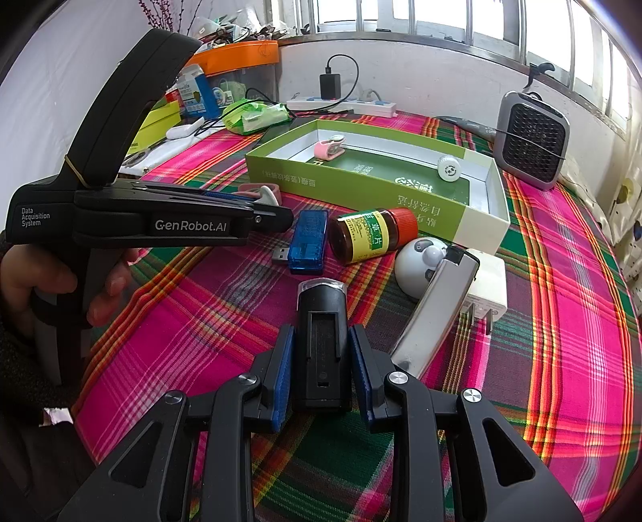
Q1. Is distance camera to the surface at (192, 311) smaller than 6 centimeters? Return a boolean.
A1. False

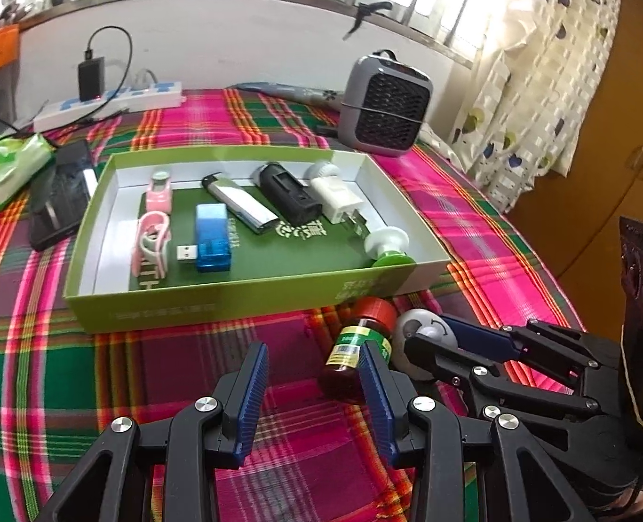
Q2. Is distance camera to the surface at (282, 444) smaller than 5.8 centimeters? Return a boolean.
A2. False

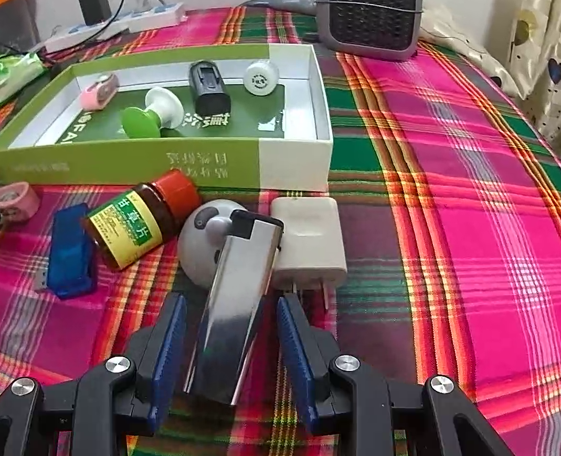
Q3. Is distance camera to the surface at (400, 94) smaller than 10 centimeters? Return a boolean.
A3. False

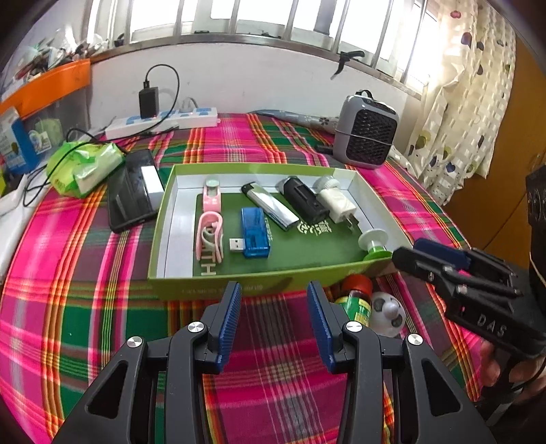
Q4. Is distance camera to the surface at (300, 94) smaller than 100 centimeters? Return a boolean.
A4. True

